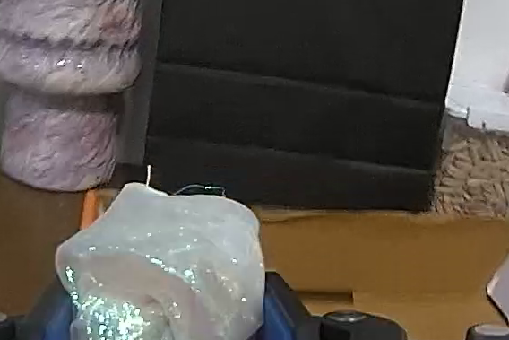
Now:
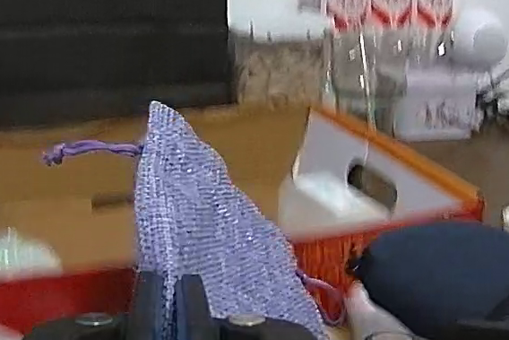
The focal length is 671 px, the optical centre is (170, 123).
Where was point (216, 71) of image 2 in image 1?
[421, 155]
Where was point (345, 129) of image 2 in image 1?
out of view
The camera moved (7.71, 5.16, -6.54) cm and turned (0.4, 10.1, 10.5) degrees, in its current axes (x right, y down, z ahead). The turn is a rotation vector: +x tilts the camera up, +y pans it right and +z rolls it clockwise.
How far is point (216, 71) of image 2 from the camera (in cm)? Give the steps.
In image 1: (421, 155)
Lens distortion: too large to triangulate
Depth by eye ≈ 67.1 cm
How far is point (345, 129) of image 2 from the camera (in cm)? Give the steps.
In image 1: out of view, so can't triangulate
Depth by eye ≈ 52.1 cm
